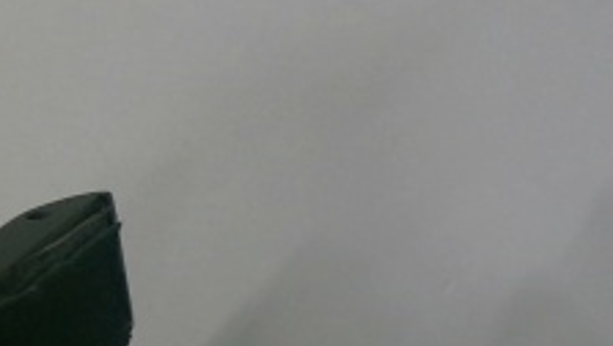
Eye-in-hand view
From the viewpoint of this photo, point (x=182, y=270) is 13 centimeters away.
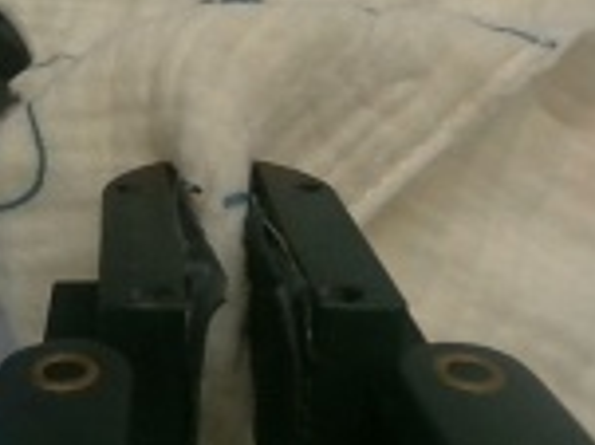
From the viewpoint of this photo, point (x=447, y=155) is 16 centimeters away.
